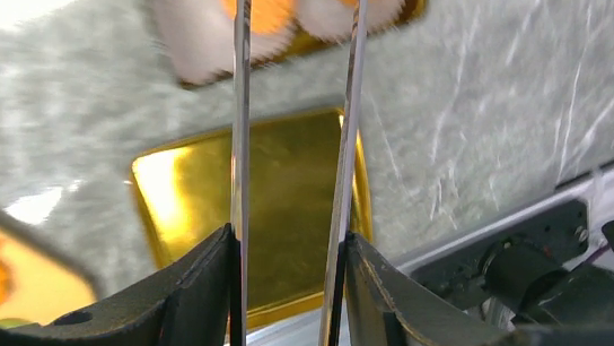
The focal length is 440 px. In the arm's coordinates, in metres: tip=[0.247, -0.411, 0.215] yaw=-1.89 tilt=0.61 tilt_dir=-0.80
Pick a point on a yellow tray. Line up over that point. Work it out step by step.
Yellow tray: at (182, 178)
Going straight down, the gripper lands at: (220, 123)
Error right in the picture ≈ -0.031 m
Error up in the picture ≈ -0.041 m
Picture right, in the arm's axes = (cos(yaw), sin(yaw)) = (cos(-1.89), sin(-1.89)) = (-0.314, -0.949)
Picture up, in the arm's axes = (-sin(yaw), cos(yaw)) = (0.949, -0.314)
Move = error right * picture right + error up * picture up = -0.031 * (-0.314, -0.949) + (-0.041) * (0.949, -0.314) = (-0.029, 0.042) m
Goal = tip + move = (0.247, -0.411) + (-0.029, 0.042) = (0.218, -0.369) m
Distance to move = sqrt((-0.029)^2 + 0.042^2) = 0.051 m
Lined up before moving (within 0.02 m)? 0.051 >= 0.02, so no
